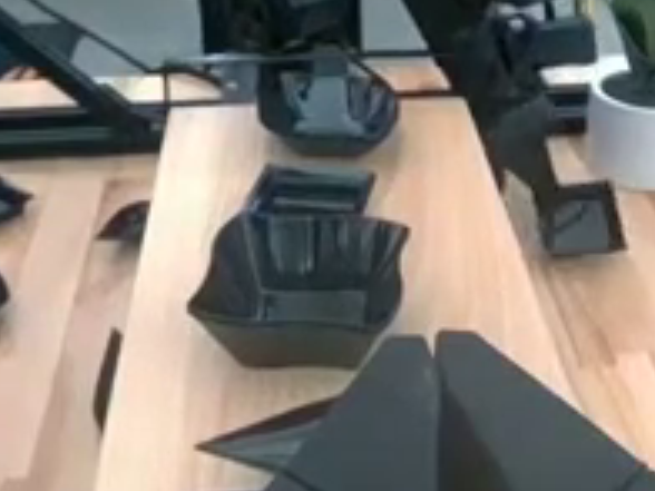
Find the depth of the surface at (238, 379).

0.470 m

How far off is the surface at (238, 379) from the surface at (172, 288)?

0.081 m

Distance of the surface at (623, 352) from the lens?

0.723 m

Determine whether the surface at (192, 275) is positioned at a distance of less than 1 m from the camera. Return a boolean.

true

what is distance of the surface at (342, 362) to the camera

0.466 m

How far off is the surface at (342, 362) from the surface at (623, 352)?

0.321 m

